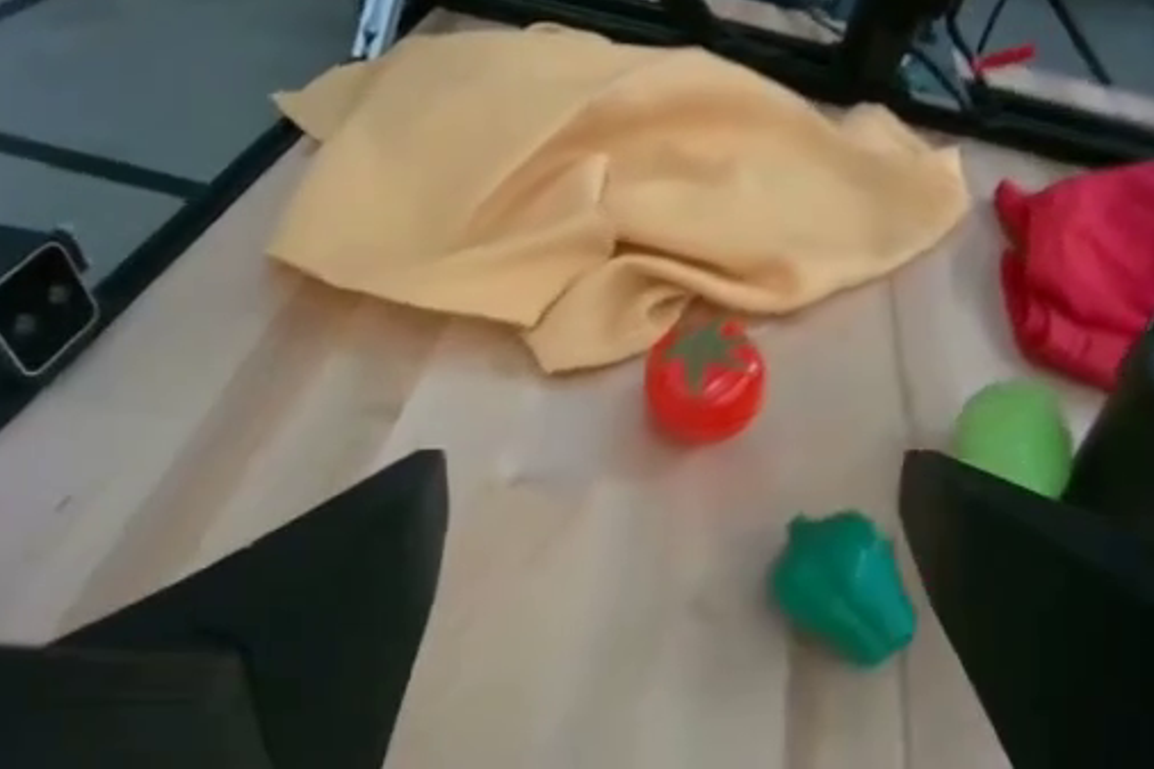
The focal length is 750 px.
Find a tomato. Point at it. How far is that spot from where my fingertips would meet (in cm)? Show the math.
Where the fingertips would meet: at (697, 482), depth ≈ 10.9 cm
Tomato: at (703, 366), depth ≈ 31.8 cm
Forward = object depth − fingertip depth = 31.8 − 10.9 = 20.9 cm
Right of the fingertips ≈ 2.3 cm
Down from the fingertips ≈ -1.4 cm
Straight-line distance = √(forward² + right² + down²) = √(20.9² + 2.3² + (-1.4)²) = 21.1 cm
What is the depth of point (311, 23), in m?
2.34
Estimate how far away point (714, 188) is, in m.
0.46
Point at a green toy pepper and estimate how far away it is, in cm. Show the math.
Position in the image: (840, 594)
Opposite edges: (815, 521), (863, 666)
Size in the image = √((863 − 815)² + (666 − 521)²) = 153 px
Physical size ≈ 5.3 cm
Distance from the camera = focal length × physical size / size in the image = 750 × 5.3 / 153 = 26.0 cm
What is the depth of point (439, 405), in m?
0.34
